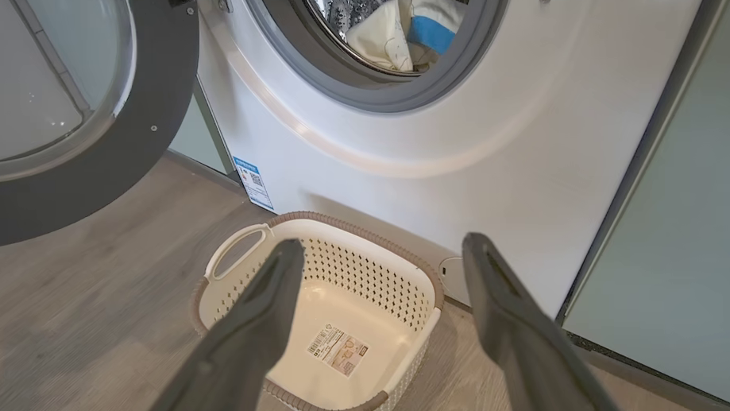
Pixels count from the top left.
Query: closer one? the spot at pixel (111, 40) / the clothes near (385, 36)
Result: the spot at pixel (111, 40)
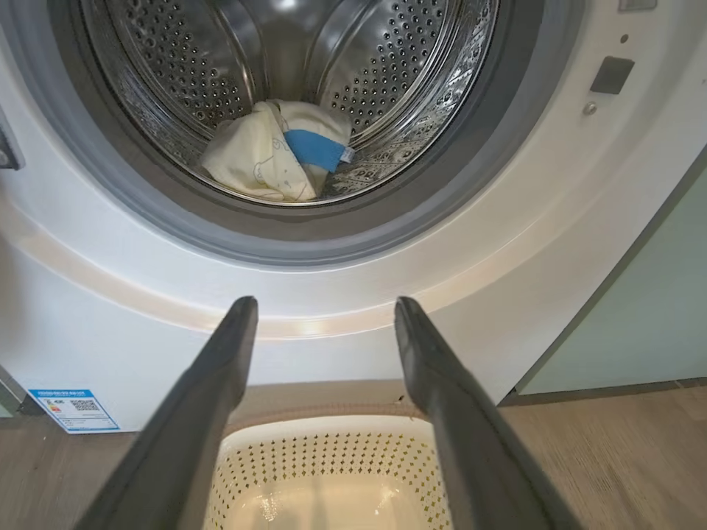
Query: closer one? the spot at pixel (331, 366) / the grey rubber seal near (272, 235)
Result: the grey rubber seal near (272, 235)
